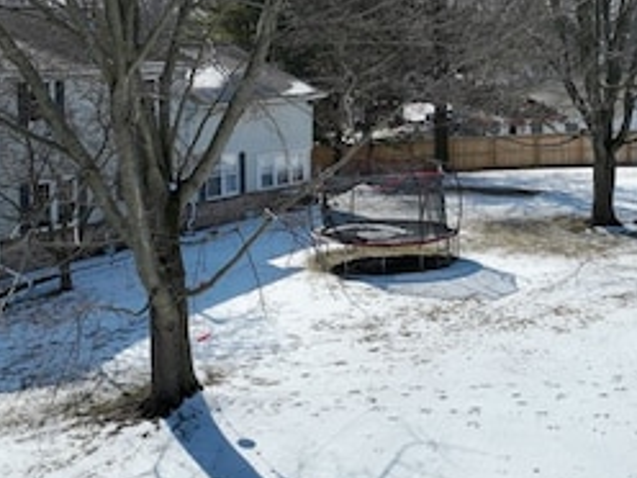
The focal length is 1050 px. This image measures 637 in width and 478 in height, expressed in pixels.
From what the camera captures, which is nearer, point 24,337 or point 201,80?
point 24,337

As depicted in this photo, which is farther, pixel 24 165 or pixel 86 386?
pixel 24 165

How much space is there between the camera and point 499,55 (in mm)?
20741

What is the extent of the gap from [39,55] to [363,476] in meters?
13.7

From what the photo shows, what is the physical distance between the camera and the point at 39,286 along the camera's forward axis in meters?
19.8

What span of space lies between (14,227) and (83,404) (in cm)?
1004

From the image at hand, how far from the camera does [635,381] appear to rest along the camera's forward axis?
10.2m

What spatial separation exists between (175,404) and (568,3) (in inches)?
505

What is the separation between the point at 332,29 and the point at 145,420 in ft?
17.5

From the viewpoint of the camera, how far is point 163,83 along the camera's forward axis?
10.1m

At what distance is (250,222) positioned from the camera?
24.6 m

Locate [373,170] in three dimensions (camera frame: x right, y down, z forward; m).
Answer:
(1.60, -1.94, 30.02)

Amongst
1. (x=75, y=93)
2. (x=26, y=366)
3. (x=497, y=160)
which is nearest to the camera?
(x=26, y=366)

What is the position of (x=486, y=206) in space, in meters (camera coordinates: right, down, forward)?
(3.99, -0.76, 24.58)

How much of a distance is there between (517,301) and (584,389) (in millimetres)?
4497

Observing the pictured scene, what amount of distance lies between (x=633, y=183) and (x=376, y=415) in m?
21.1

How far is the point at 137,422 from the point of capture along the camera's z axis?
33.6ft

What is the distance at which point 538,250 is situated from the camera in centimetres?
1869

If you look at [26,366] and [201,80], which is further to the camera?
[201,80]

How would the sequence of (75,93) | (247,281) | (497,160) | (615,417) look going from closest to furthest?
(615,417)
(247,281)
(75,93)
(497,160)

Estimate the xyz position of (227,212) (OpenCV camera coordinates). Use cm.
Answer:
(-202, -62, 2452)

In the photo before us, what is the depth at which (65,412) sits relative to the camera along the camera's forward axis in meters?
11.2

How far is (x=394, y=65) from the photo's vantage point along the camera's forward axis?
28.5m
